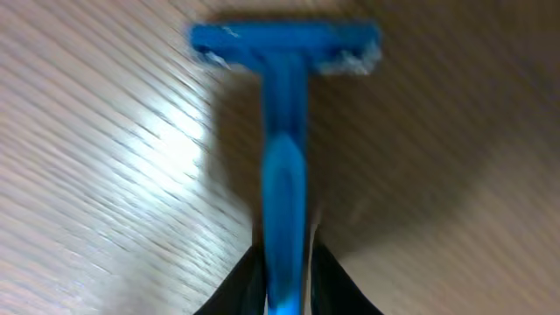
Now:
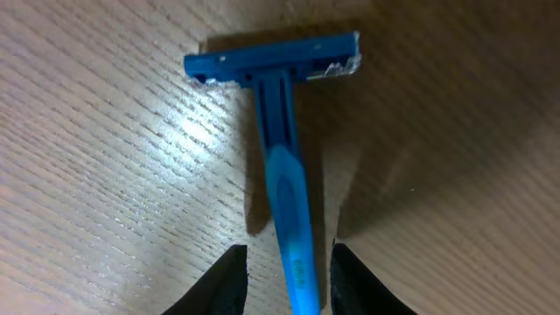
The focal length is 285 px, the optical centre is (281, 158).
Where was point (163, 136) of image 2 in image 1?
[162, 138]
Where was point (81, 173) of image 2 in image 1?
[62, 179]
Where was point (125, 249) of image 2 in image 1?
[108, 267]
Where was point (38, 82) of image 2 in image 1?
[18, 74]
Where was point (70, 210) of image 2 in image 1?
[46, 222]
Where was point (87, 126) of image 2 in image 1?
[74, 125]
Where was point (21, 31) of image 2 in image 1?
out of view
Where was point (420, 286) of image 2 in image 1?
[428, 300]
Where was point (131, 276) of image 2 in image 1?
[113, 298]
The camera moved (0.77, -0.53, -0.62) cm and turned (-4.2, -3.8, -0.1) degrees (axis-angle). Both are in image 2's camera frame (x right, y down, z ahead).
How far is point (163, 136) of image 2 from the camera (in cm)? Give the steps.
Match in image 1: (162, 138)
Lens distortion: small
Corrected for the turn = (162, 138) rotated by (4.2, 3.8, 0.1) degrees = (183, 117)
Parallax in x = 183 - 163 = 20 px
Pixels from centre = 183 - 281 = -98 px
Depth = (focal length · move right - pixels from centre · move ahead) / parallax = (285 · 0.77 - (-98) · (-0.62)) / 20 = (219.45 - 60.76) / 20 = 158.69 / 20 = 7.9 cm
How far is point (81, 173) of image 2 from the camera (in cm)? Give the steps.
Match in image 1: (62, 179)
Lens distortion: small
Corrected for the turn = (62, 179) rotated by (4.2, 3.8, 0.1) degrees = (91, 157)
Parallax in y = 157 - 173 = -16 px
Pixels from centre = 157 - 158 = -1 px
Depth = (focal length · move down - pixels from centre · move ahead) / parallax = (285 · (-0.53) - (-1) · (-0.62)) / (-16) = (-151.05 - 0.62) / (-16) = -151.67 / (-16) = 9.5 cm
